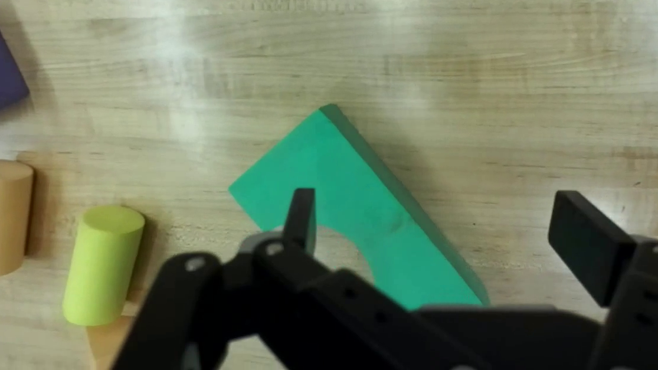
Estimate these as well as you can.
How long is the yellow cylinder at (104, 267), measured along its longest visible side?
About 8.5 centimeters.
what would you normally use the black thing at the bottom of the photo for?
it's a gripper, used for grabbing and holding objects.
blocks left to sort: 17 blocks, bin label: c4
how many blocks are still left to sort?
17 blocks
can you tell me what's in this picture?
a black gripper is over a light wooden surface with several colorful blocks on it, including one with a curved cutout.
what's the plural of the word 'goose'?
geese
Guess how far the tan cylinder at (0, 219) is from the lens.
About 30.4 centimeters.
